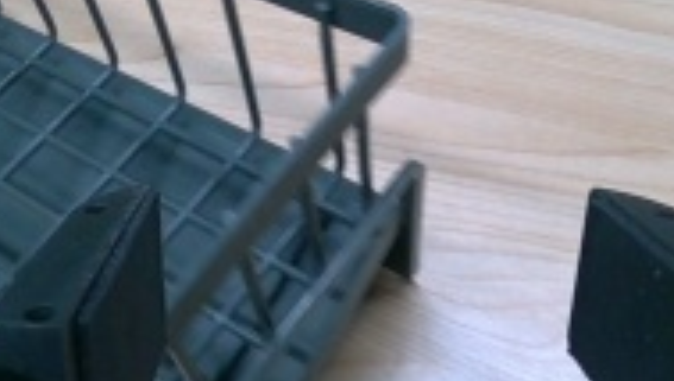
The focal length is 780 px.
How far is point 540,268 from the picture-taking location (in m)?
0.23

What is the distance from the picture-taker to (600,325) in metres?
0.10

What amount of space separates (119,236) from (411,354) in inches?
5.81

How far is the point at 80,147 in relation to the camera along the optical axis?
242 mm

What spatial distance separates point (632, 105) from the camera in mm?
267

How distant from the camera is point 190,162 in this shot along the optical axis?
23.7 centimetres

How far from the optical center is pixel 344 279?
0.626 ft

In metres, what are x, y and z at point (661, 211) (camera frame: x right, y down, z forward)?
(0.039, 0.003, 0.096)

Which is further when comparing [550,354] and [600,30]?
[600,30]

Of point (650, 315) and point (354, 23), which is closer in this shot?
point (650, 315)

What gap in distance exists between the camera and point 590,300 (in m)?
0.10

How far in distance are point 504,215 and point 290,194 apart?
0.411 ft

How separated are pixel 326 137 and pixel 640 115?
0.534 ft

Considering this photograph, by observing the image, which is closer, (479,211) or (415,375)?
(415,375)

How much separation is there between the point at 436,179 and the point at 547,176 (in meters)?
0.04

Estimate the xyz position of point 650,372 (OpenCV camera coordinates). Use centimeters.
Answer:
(3.5, 2.0, 8.8)

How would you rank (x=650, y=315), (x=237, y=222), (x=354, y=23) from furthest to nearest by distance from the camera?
(x=354, y=23) → (x=237, y=222) → (x=650, y=315)

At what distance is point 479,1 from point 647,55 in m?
0.07

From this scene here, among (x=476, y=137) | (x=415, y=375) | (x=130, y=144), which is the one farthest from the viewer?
(x=476, y=137)

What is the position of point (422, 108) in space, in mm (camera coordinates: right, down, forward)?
(30, -28, 273)

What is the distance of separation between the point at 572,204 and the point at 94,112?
0.15 meters

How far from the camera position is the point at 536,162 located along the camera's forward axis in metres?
0.26

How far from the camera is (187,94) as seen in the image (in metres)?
0.29
